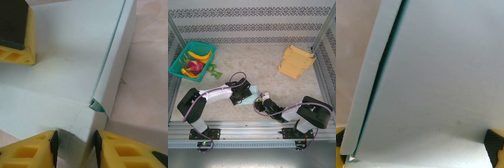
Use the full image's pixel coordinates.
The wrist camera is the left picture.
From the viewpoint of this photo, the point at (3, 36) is 2.7 inches away.
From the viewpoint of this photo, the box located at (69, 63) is 4.0 inches away.
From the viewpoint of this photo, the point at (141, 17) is 6.2 inches away.
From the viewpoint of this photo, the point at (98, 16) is 4.4 inches away.
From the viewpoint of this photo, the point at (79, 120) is 3.3 inches away.
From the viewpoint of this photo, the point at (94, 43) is 4.0 inches away.
